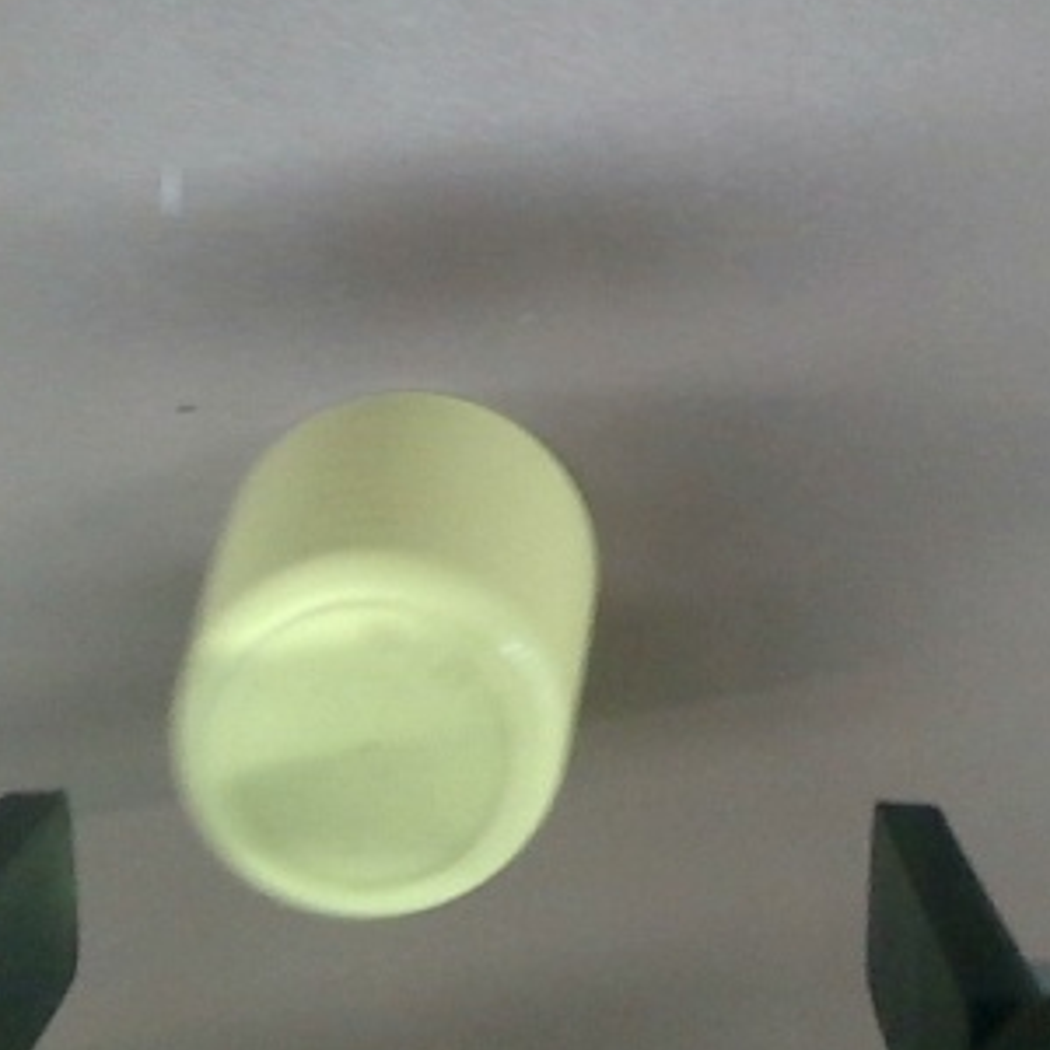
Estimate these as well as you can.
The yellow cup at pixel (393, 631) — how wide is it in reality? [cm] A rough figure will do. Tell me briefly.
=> Measured across, the yellow cup at pixel (393, 631) comes to 6 cm.
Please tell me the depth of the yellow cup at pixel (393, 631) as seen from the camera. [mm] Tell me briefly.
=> The estimated depth of the yellow cup at pixel (393, 631) from the camera is 190 mm.
